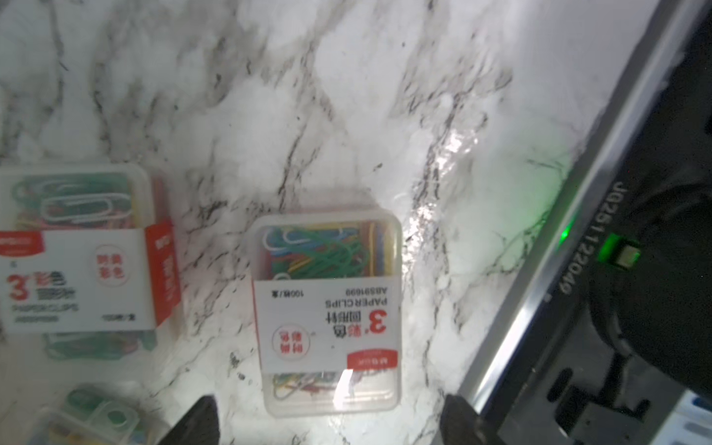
Tell me if the surface at <461, 271> is beyond 10 inches from the camera. True or false? -> false
Tell me if the surface at <27, 139> is beyond 2 inches from the camera. True or false? -> true
Tell me if the surface at <671, 331> is beyond 2 inches from the camera. True or false? -> true
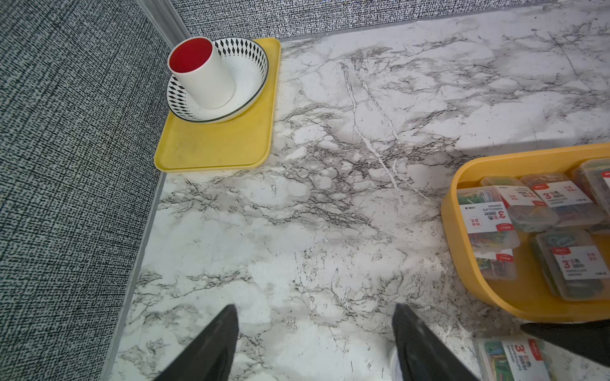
Tell me if the surface at <302, 361> is beyond 7.1 inches from the camera. True or false? -> true
Tell me if the surface at <250, 332> is beyond 6 inches from the camera. True or false? -> true
Tell me if the surface at <373, 168> is beyond 30 inches from the camera. True or false? -> false
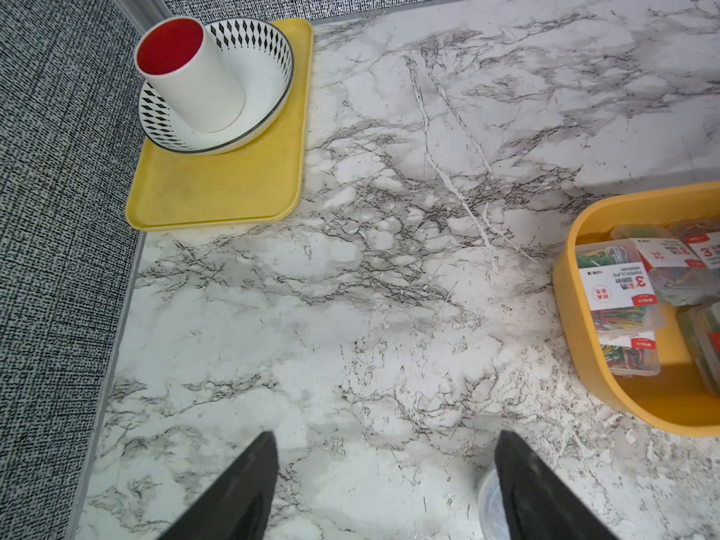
Tell me if the surface at <351, 395> is beyond 7 inches from the camera. True or false? -> true
Tell me if the surface at <353, 181> is beyond 32 inches from the camera. True or false? -> false
Tell me if the surface at <483, 182> is beyond 29 inches from the camera. True or false? -> false
